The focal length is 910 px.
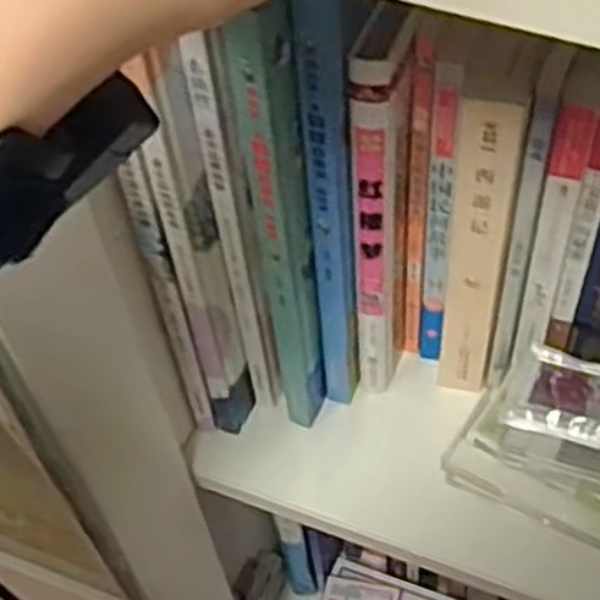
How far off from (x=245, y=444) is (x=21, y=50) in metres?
0.432

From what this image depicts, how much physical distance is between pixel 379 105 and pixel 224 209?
0.093 meters

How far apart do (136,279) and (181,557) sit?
0.705 ft

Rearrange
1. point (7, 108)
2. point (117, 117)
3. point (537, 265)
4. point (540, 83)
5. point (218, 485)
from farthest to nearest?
1. point (218, 485)
2. point (537, 265)
3. point (540, 83)
4. point (117, 117)
5. point (7, 108)

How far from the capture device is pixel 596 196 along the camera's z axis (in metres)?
0.486

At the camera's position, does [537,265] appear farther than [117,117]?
Yes

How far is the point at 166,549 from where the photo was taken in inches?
22.73

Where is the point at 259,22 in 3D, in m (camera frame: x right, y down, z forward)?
(-0.014, -0.105, 0.375)

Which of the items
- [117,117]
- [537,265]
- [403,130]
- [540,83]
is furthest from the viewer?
[537,265]

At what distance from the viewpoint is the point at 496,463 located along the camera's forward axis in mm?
540

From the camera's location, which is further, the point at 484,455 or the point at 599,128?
the point at 484,455

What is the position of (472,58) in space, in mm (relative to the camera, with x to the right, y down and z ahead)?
(82, -113, 444)

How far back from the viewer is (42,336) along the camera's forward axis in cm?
43.9

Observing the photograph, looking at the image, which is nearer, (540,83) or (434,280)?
(540,83)

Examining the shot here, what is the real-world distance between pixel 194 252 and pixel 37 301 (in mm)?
82

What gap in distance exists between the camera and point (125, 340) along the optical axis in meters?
0.488

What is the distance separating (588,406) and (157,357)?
248 millimetres

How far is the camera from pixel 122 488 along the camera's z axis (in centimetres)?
53.0

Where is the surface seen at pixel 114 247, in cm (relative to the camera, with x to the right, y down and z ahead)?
(-8.6, -2.3, 45.2)

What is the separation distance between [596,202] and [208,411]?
10.31 inches

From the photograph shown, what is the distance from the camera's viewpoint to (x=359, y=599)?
0.823 metres

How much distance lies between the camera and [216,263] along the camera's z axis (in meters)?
0.495

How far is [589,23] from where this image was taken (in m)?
0.251
